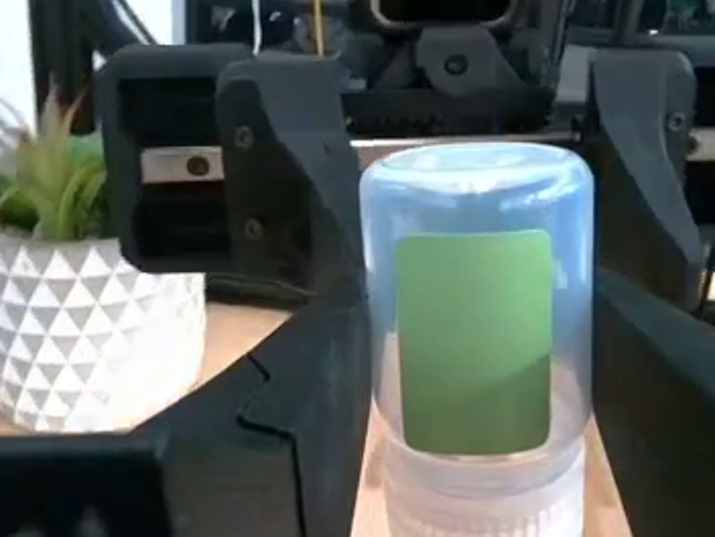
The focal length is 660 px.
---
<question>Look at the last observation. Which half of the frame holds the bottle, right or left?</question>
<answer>right</answer>
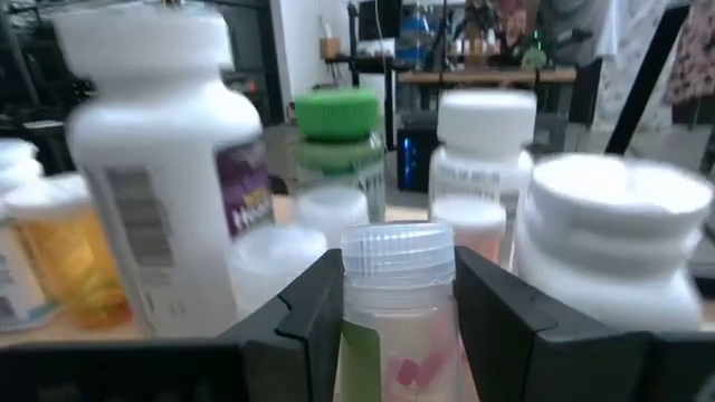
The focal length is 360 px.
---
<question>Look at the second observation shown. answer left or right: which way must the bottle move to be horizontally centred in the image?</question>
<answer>right</answer>
